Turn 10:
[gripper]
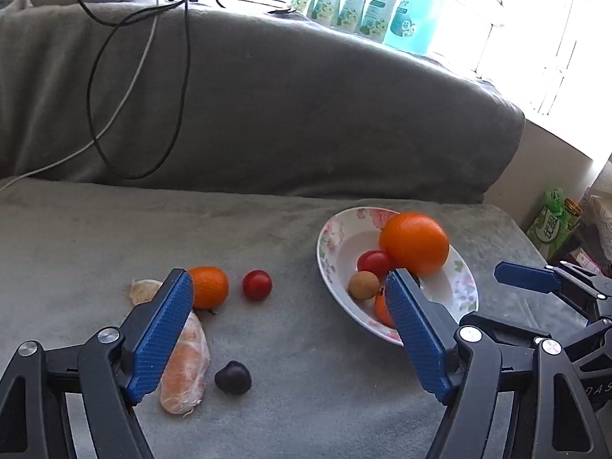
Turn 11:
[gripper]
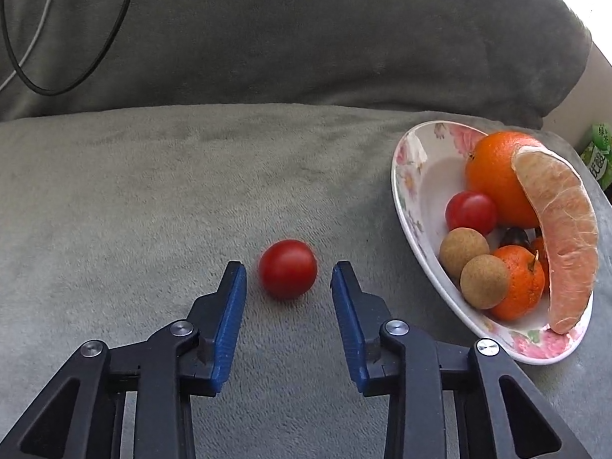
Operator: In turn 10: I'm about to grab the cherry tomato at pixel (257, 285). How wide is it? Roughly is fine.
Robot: 25 millimeters.
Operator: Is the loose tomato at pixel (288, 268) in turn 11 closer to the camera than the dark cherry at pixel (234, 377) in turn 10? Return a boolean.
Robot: True
